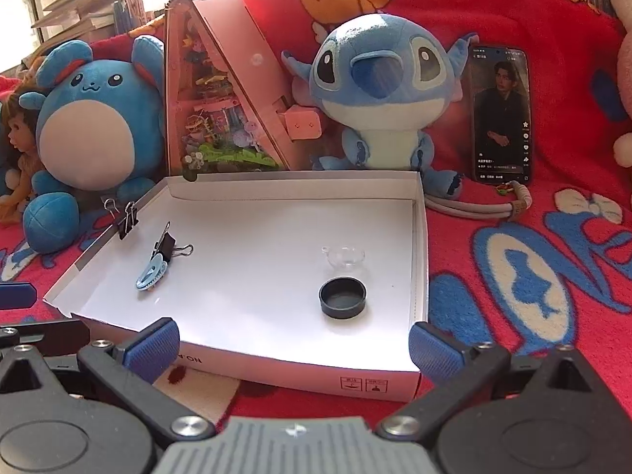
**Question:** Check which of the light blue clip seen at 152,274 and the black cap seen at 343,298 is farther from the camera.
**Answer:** The light blue clip.

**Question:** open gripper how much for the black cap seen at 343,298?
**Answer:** Around 3.4 cm.

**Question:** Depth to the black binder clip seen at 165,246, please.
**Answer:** Around 33.3 cm.

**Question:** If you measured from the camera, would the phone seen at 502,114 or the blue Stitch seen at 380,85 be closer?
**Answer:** The blue Stitch.

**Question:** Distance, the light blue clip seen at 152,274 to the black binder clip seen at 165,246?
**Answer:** Around 4.0 cm.

